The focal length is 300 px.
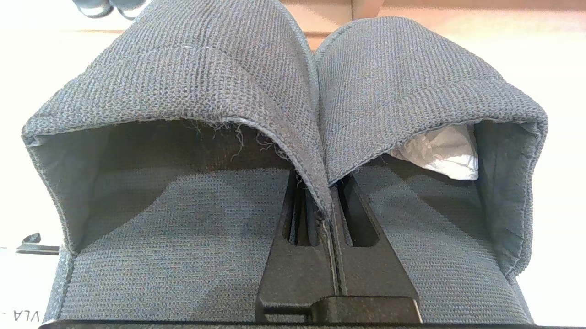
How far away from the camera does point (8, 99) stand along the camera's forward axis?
677 mm

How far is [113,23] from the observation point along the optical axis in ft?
2.08

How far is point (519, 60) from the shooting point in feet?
2.31

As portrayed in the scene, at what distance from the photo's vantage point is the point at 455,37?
28.15 inches

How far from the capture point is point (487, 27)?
721mm

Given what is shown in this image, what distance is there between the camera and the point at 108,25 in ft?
2.08

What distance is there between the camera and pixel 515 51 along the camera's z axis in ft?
2.33
